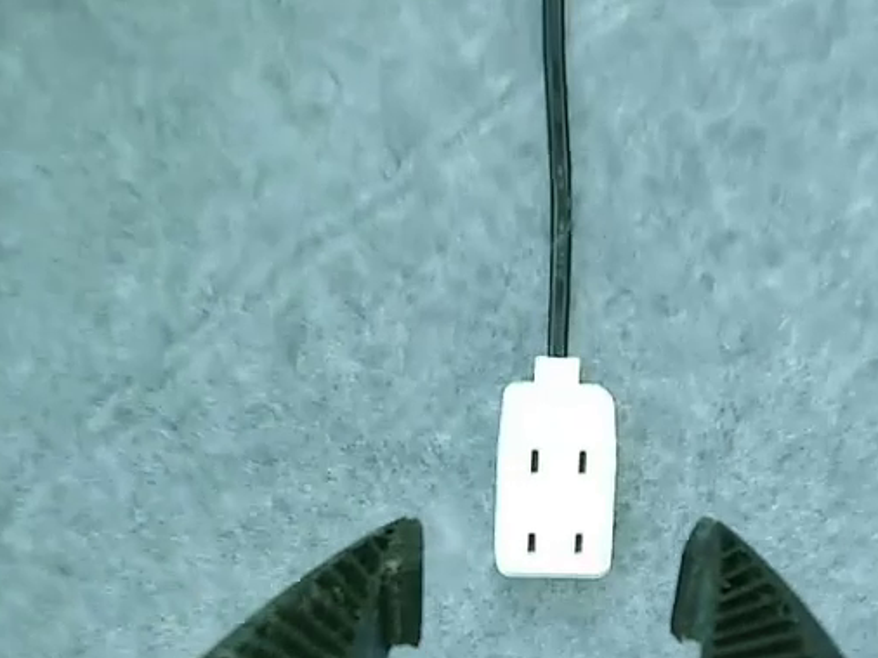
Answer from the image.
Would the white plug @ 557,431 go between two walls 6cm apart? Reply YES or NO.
YES

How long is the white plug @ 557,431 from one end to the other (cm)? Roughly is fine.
Somewhere around 6cm.

